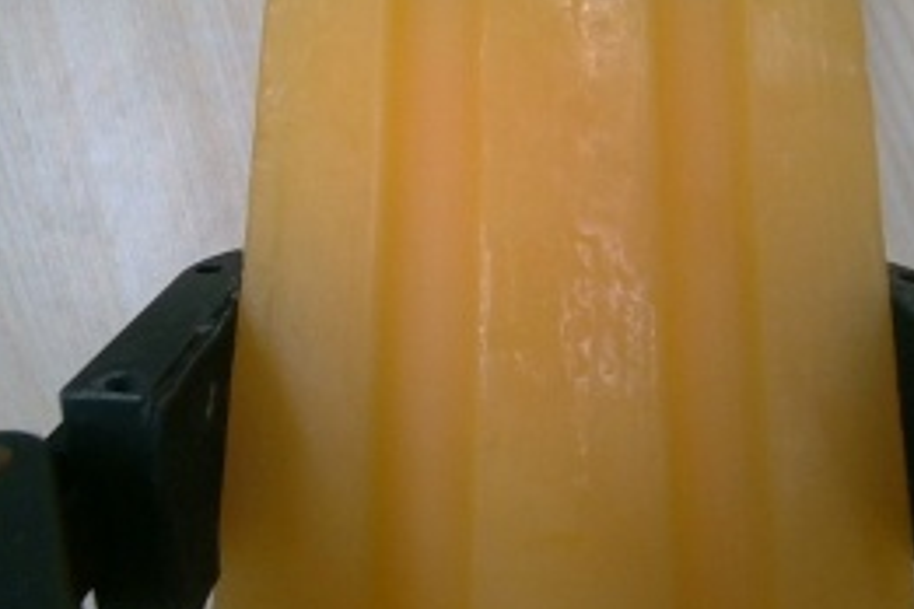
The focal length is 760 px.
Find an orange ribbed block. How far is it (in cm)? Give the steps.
Position in the image: (562, 460)
Edge pixels: (246, 285), (884, 285)
Span in the image = 884 - 246 = 638 px
Actual span ≈ 6.7 cm
Depth = focal length · actual span / span in the image = 760 · 6.7 / 638 = 8.0 cm
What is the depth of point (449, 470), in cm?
7.5
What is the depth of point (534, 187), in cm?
8.0
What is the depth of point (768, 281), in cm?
7.8
